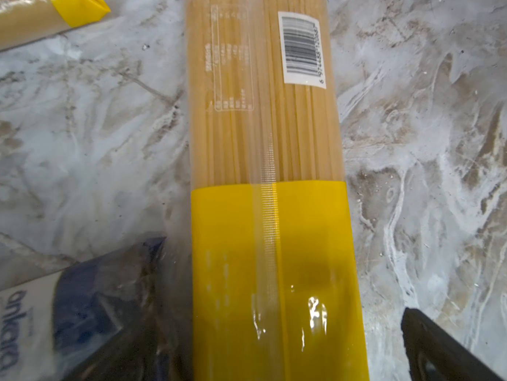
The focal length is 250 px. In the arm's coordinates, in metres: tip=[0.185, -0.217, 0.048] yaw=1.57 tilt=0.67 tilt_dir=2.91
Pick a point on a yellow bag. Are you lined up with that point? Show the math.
Yellow bag: at (6, 0)
Spot straight below the gripper: (274, 321)
Error right in the image ~ -0.124 m
Error up in the image ~ 0.134 m
Image right, in the arm's axes = (cos(yaw), sin(yaw)) = (cos(1.57), sin(1.57)) = (0.001, 1.000)
Image up, in the arm's axes = (-sin(yaw), cos(yaw)) = (-1.000, 0.001)
Move = error right * image right + error up * image up = -0.124 * (0.001, 1.000) + 0.134 * (-1.000, 0.001) = (-0.134, -0.124) m
Target = tip + move = (0.185, -0.217) + (-0.134, -0.124) = (0.051, -0.341) m
Length of the move = sqrt((-0.134)**2 + (-0.124)**2) = 0.183 m
Lined up (within 0.02 m)? 0.183 >= 0.02, so no
